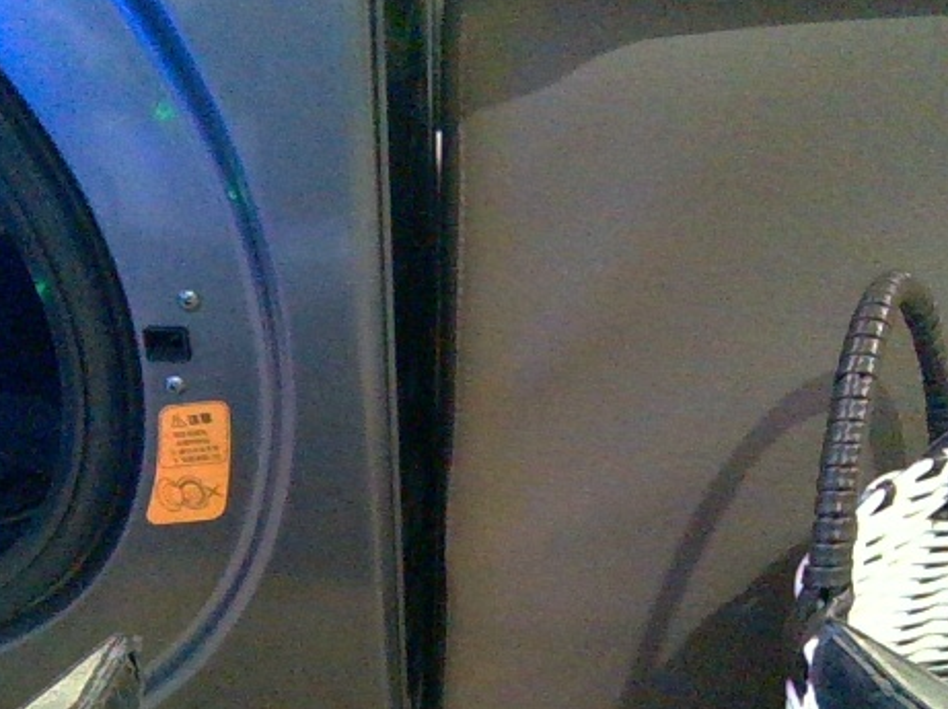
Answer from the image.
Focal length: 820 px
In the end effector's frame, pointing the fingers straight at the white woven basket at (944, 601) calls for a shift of 24 centimeters to the right and 16 centimeters down.
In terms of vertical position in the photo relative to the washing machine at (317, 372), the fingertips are further down.
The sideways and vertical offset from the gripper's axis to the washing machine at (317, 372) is 4 centimeters to the left and 6 centimeters down.
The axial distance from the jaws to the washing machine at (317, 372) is 23 centimeters.
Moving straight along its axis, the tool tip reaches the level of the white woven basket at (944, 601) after 21 centimeters.
